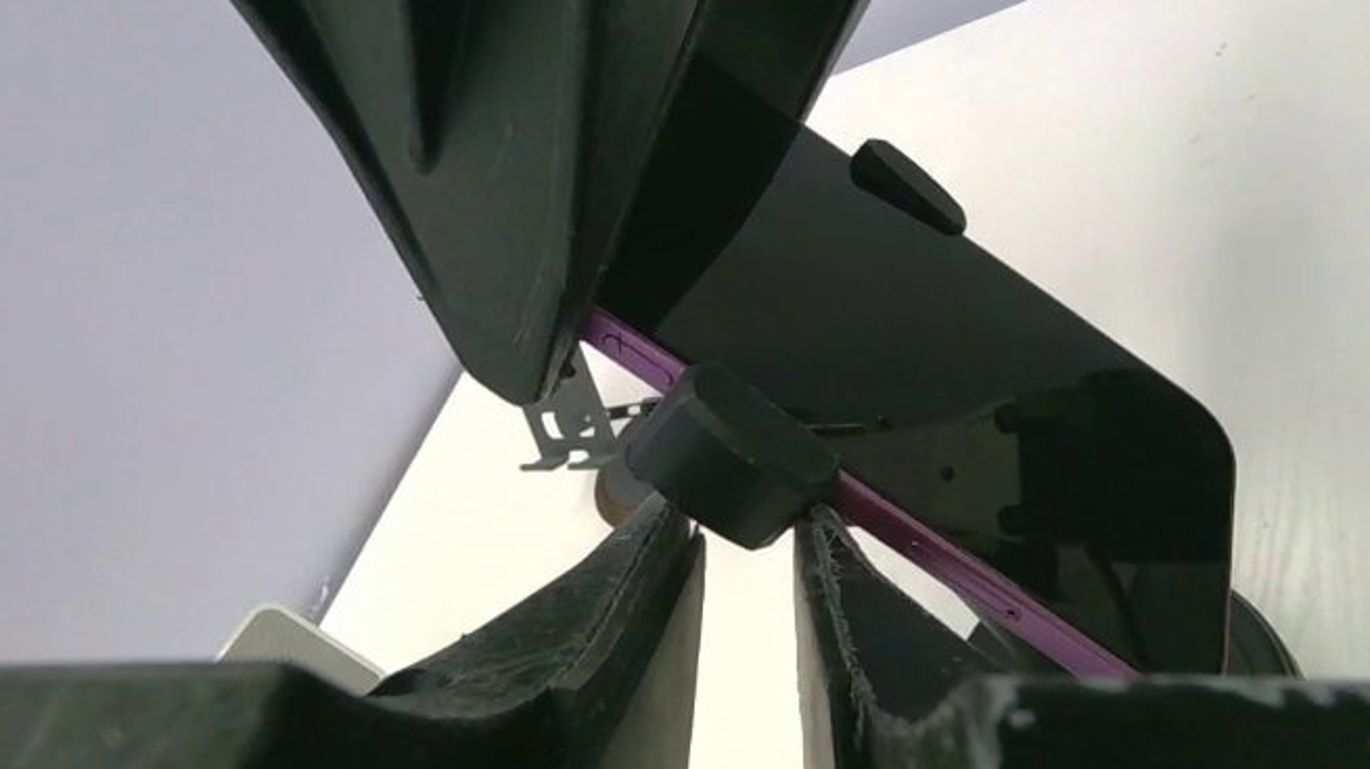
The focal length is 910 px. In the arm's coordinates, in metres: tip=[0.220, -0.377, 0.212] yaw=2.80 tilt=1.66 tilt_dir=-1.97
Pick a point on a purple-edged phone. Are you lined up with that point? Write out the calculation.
Purple-edged phone: at (1036, 460)
Where the gripper would land if lowered vertically: (745, 507)
Gap right in the image ≈ 0.043 m
Gap up in the image ≈ 0.006 m
Image right, in the arm's axes = (cos(yaw), sin(yaw)) = (cos(2.80), sin(2.80)) = (-0.942, 0.335)
Image up, in the arm's axes = (-sin(yaw), cos(yaw)) = (-0.335, -0.942)
Move = gap right × image right + gap up × image up = 0.043 × (-0.942, 0.335) + 0.006 × (-0.335, -0.942) = (-0.043, 0.009) m
Target = tip + move = (0.220, -0.377) + (-0.043, 0.009) = (0.177, -0.368) m
Distance to move = √((-0.043)² + 0.009²) = 0.044 m
Lined up (within 0.02 m)? 0.044 ≥ 0.02, so no
